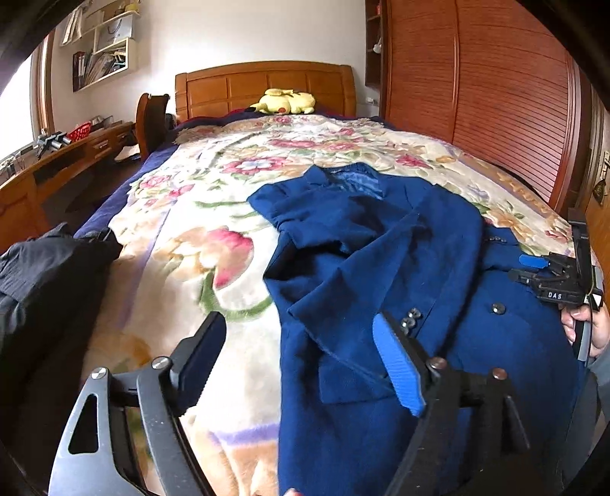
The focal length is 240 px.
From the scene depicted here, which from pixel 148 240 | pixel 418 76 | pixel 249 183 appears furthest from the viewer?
pixel 418 76

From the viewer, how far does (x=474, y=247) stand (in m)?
0.258

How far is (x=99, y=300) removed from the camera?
0.222 meters

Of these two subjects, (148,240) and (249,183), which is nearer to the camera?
(148,240)

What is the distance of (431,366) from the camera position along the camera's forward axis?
0.066 m

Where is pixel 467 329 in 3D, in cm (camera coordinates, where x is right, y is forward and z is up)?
(16.4, 17.8, -7.1)

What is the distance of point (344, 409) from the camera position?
13.4 centimetres

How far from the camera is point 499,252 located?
0.931ft

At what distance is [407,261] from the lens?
24.5cm

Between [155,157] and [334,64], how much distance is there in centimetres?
157.1

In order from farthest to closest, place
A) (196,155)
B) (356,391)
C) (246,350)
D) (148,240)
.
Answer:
(196,155), (148,240), (246,350), (356,391)

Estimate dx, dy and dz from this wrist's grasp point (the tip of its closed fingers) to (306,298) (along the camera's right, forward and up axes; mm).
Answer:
(7, 73, -2)

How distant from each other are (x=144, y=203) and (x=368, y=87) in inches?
81.37

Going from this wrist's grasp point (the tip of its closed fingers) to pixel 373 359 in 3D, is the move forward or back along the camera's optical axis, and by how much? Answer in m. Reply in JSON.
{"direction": "forward", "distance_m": 0.035}

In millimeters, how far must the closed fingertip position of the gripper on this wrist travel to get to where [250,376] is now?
82

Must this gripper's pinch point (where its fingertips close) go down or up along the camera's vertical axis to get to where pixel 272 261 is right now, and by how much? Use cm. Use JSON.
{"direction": "up", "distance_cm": 2.9}

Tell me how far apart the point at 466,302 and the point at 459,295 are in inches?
0.53

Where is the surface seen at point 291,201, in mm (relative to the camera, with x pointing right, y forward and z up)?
(-11, 348, 83)

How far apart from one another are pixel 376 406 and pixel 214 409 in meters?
0.118

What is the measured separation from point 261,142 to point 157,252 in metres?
0.763

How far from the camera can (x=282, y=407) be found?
13.6 cm

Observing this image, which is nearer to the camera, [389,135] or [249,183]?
[249,183]

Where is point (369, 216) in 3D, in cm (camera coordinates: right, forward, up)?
(9.9, 31.9, 5.7)

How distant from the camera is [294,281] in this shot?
251mm

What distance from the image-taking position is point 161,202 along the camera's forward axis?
45.8 centimetres

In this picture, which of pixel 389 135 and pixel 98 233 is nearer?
pixel 98 233

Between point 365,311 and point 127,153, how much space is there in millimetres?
1561
